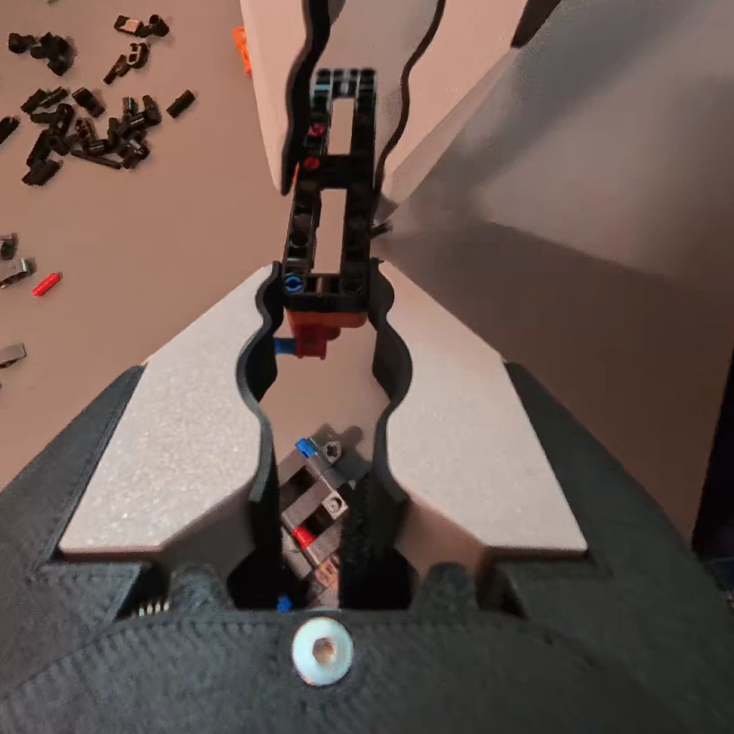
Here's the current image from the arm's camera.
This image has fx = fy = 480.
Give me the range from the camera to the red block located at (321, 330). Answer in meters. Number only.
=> 0.136
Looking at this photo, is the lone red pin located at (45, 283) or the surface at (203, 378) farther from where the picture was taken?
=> lone red pin located at (45, 283)
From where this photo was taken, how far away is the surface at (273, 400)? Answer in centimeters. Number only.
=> 21.4
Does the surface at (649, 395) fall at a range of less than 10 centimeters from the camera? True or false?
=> false
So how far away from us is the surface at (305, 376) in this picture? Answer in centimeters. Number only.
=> 21.2
